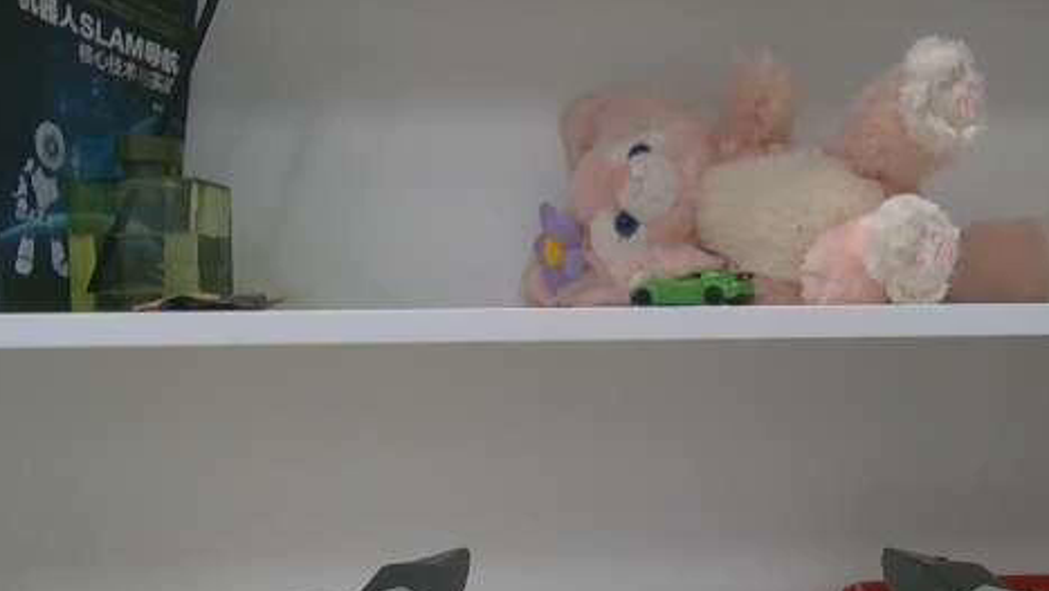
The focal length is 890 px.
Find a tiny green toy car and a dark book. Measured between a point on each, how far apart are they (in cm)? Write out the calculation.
Tiny green toy car: at (697, 286), depth ≈ 55.6 cm
Dark book: at (68, 84), depth ≈ 56.8 cm
Difference in the image plane ≈ 42.8 cm
Depth difference = 56.8 - 55.6 = 1.2 cm
Straight-line distance = sqrt(difference in the image plane^2 + depth difference^2) = sqrt(42.8^2 + 1.2^2) = 42.8 cm
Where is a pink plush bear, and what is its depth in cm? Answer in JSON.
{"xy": [778, 205], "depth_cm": 60.2}
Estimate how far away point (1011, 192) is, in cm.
73.8
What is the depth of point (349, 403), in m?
0.714
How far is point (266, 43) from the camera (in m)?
0.693
